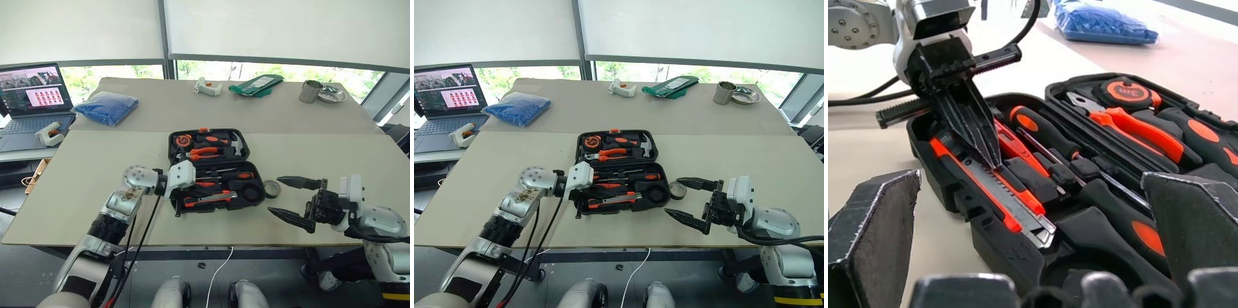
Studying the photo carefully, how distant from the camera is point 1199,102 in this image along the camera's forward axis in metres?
0.50

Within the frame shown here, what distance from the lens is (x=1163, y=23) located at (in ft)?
2.79

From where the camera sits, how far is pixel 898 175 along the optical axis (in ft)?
0.29

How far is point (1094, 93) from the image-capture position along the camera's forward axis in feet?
1.35

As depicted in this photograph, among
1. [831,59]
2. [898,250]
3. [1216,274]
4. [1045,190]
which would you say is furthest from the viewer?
[831,59]

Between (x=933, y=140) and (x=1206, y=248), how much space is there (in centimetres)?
23.7

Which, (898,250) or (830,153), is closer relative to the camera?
(898,250)

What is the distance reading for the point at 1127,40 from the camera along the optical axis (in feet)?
2.14

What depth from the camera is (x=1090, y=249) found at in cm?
21.8

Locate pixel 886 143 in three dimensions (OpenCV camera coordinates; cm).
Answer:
(-13.3, -1.0, 31.9)

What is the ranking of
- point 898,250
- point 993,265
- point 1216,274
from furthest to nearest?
1. point 993,265
2. point 898,250
3. point 1216,274

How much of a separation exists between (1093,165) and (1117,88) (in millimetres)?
156

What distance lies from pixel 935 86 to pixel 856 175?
9.8 centimetres

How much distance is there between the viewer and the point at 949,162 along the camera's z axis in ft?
0.85

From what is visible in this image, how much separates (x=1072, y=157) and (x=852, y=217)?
25.2 centimetres

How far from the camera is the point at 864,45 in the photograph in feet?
1.02

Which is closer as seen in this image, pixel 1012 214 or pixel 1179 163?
pixel 1012 214

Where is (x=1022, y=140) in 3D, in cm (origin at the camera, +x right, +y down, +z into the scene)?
(-0.9, -1.1, 31.3)

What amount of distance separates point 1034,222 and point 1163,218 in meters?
0.14

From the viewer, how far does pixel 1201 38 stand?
77.6 centimetres

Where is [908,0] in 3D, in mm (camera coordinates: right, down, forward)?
(-74, -91, 213)
